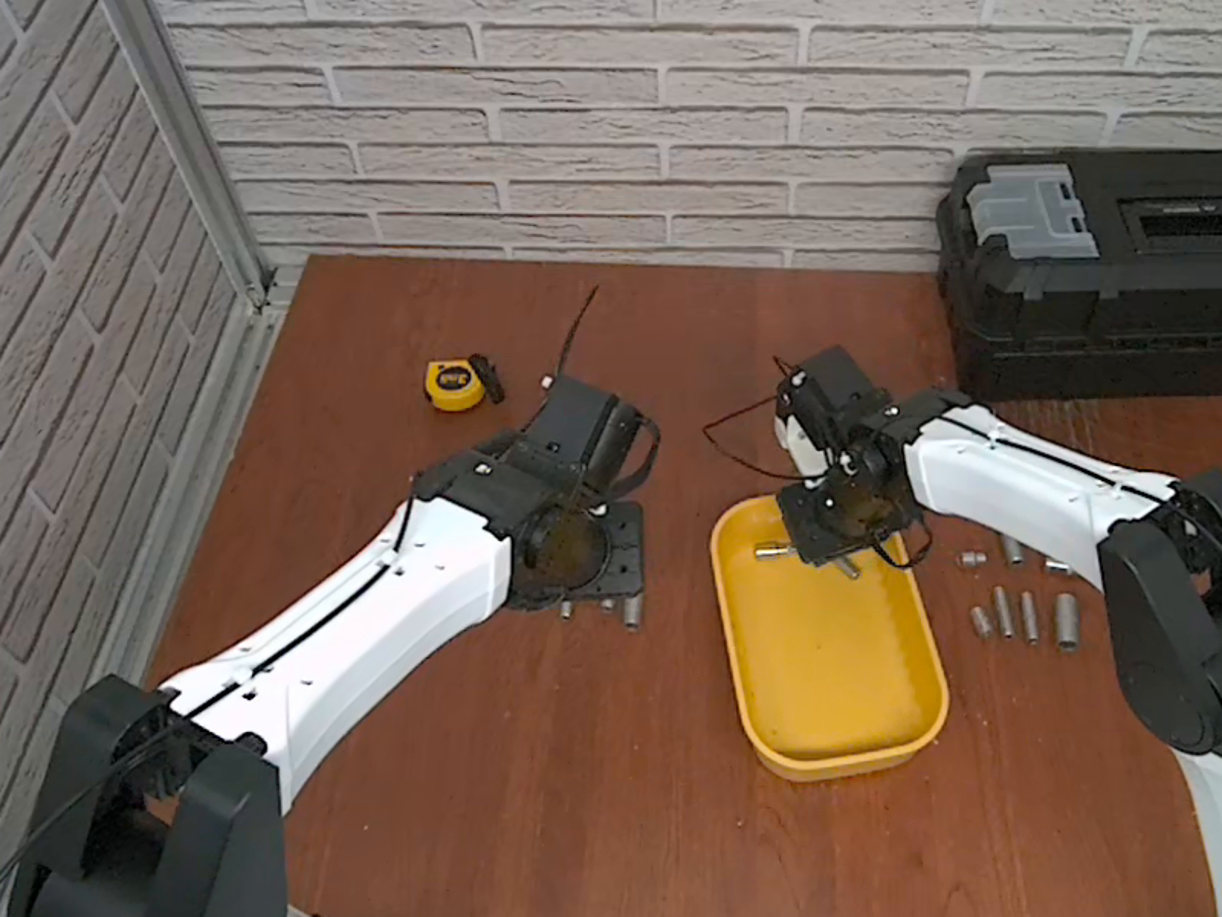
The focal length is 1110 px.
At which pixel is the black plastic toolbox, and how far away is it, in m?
(1063, 272), 1.007 m
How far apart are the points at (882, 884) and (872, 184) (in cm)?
68.1
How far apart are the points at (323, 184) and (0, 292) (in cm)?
39.3
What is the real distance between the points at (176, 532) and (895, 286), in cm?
78.3
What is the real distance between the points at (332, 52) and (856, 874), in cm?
86.6
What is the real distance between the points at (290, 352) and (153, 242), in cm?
17.3
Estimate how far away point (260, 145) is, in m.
1.140
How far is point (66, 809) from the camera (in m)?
0.443
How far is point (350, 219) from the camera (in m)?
1.212
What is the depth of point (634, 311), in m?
1.221
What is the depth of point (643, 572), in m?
0.776
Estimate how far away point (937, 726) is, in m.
0.846
